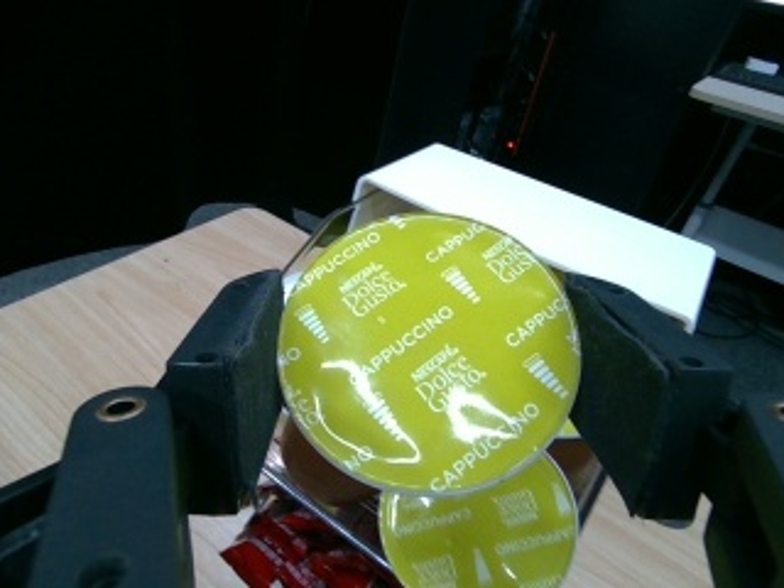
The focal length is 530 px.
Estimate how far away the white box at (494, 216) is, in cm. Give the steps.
True size ≈ 13.5 cm
Edges: (366, 176), (705, 282)
Size in pixels = √((705 − 366)² + (282 − 176)²) = 355 px
Distance from the camera = focal length × true size ÷ size in pixels = 530 × 13.5 ÷ 355 = 20.2 cm
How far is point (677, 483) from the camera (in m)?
0.07
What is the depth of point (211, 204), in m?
1.55
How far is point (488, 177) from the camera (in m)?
0.24
